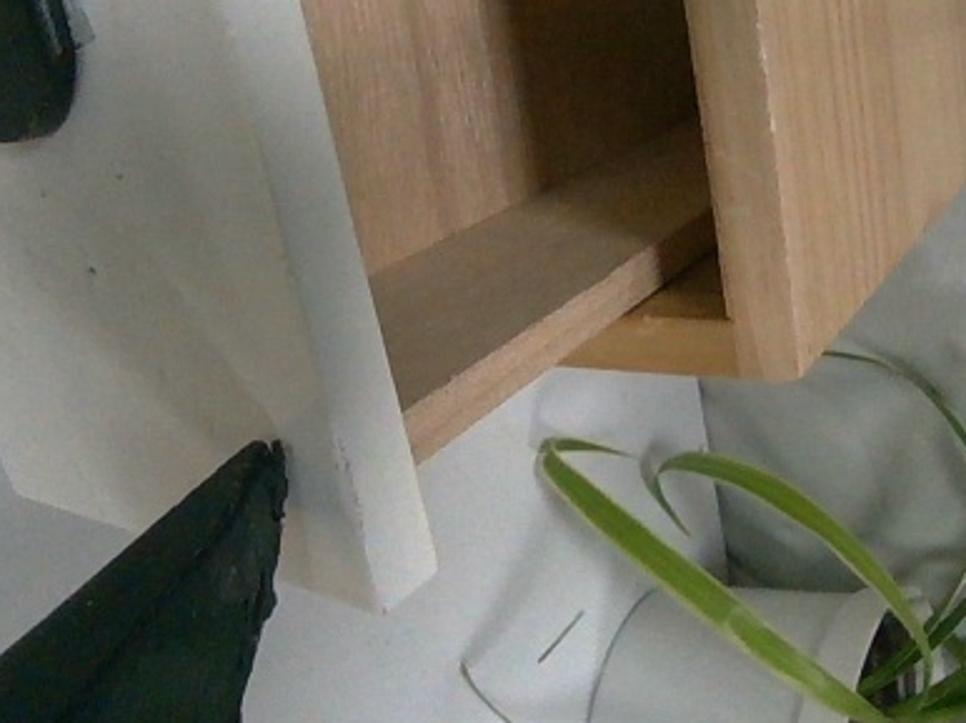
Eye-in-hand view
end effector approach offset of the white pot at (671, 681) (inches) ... 8.7
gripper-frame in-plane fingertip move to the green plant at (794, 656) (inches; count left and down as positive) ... -3.1, +10.8
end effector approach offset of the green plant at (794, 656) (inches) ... 7.1
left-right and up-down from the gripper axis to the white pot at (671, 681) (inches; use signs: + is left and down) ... -1.5, +13.7
